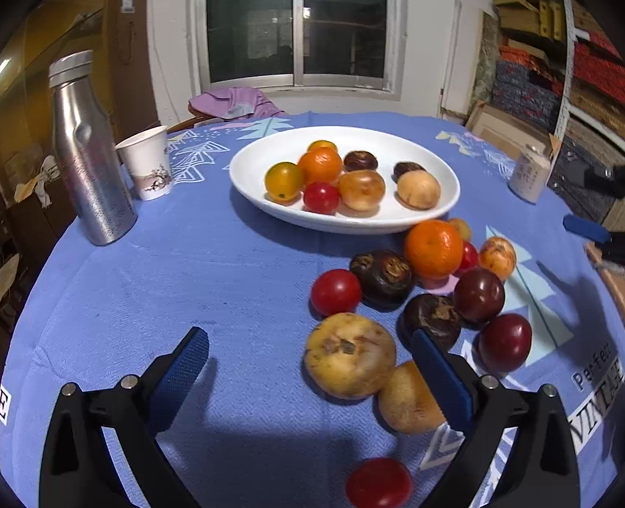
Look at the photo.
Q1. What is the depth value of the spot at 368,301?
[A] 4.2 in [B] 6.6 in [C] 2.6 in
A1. [B] 6.6 in

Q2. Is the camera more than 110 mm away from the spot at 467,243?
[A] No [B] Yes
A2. [B] Yes

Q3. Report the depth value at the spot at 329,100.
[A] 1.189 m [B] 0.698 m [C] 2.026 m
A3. [A] 1.189 m

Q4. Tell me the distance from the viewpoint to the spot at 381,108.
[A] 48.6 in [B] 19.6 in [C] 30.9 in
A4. [A] 48.6 in

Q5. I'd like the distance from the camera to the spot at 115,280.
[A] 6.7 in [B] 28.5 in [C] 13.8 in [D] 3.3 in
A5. [A] 6.7 in

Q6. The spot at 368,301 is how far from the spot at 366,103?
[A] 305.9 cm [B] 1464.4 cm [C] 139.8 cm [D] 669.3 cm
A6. [C] 139.8 cm

